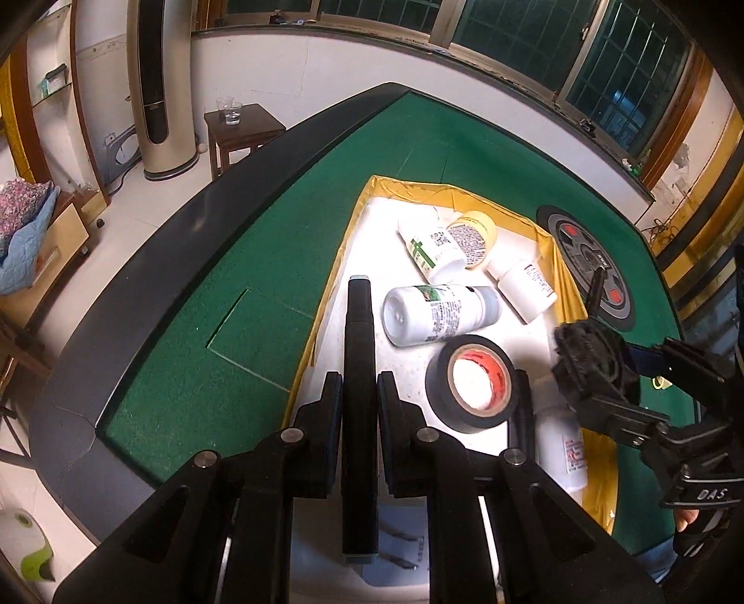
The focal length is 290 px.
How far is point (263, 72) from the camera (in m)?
1.058
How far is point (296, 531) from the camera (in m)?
0.101
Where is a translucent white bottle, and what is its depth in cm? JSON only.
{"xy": [417, 313], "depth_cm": 15.0}
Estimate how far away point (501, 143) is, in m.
0.481
